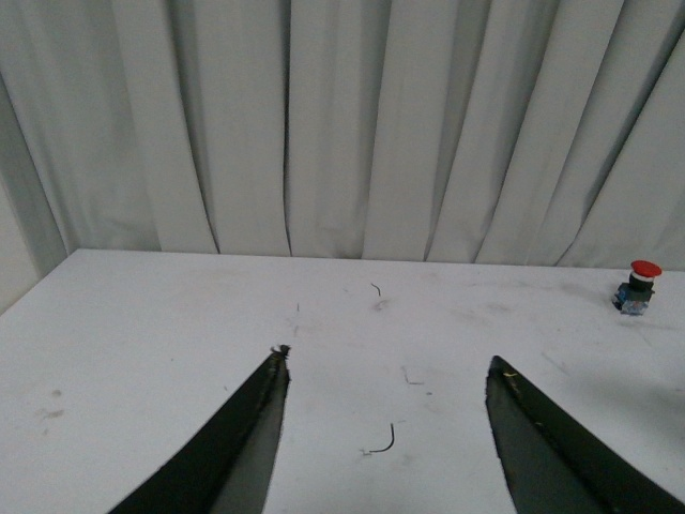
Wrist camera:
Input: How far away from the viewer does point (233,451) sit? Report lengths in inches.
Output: 2.7 inches.
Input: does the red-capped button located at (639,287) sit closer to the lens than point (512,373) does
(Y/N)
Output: N.
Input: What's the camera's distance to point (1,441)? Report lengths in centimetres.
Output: 41.1 centimetres.
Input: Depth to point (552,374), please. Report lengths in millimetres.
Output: 516 millimetres.
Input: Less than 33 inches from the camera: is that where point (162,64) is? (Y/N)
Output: Y.
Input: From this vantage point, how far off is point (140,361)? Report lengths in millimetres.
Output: 511 millimetres.
